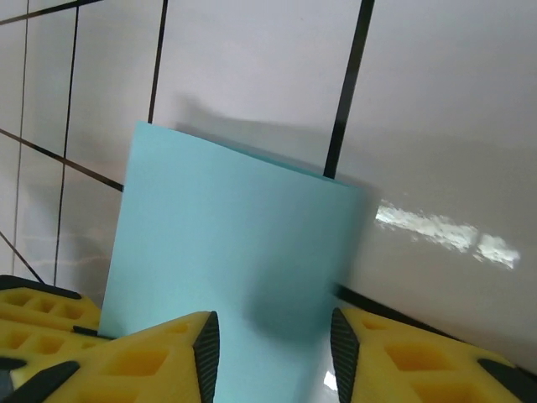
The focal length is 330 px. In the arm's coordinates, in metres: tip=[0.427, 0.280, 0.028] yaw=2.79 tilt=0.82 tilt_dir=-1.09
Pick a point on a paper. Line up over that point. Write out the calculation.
Paper: at (236, 234)
Spot straight below the gripper: (296, 318)
Offset right in the picture: about -0.019 m
Offset up in the picture: about 0.025 m
Picture right, in the arm's axes = (cos(yaw), sin(yaw)) = (cos(2.79), sin(2.79)) = (-0.939, 0.344)
Picture up, in the arm's axes = (-sin(yaw), cos(yaw)) = (-0.344, -0.939)
Move = offset right * picture right + offset up * picture up = -0.019 * (-0.939, 0.344) + 0.025 * (-0.344, -0.939) = (0.009, -0.030) m
Goal = tip + move = (0.427, 0.280) + (0.009, -0.030) = (0.436, 0.250) m
Length of the move = sqrt(0.009^2 + (-0.030)^2) = 0.031 m
Lined up to begin with (within 0.02 m)? 0.031 >= 0.02, so no
